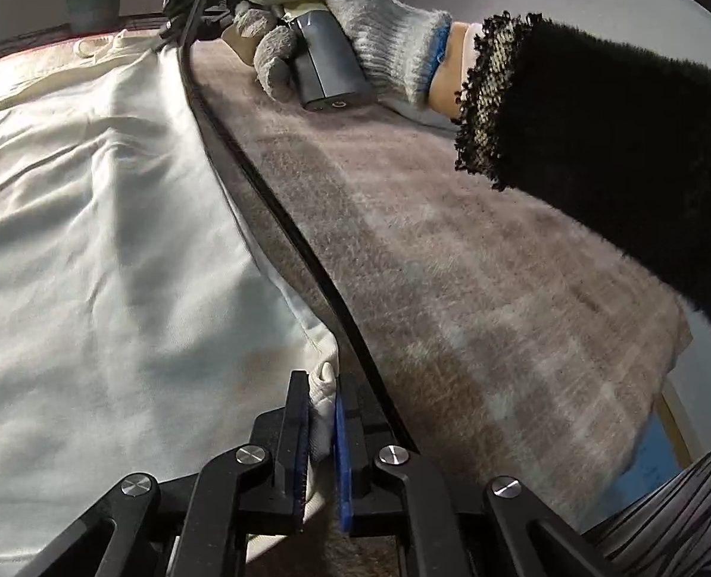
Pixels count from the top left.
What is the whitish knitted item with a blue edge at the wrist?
It is a work glove worn on a person's hand.
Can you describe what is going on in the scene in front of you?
A cream cloth is spread over a brownish plaid covering, and my black gripper jaws are closed around its edge. At the top, a person in a knitted glove and a dark sleeve with a fringed cuff is holding a dark device.
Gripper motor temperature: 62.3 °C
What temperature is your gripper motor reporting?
62.3 °C
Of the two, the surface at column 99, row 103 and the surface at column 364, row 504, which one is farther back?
the surface at column 99, row 103
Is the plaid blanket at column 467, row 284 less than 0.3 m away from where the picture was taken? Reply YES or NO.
YES
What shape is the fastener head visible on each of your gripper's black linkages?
The fastener heads are round.
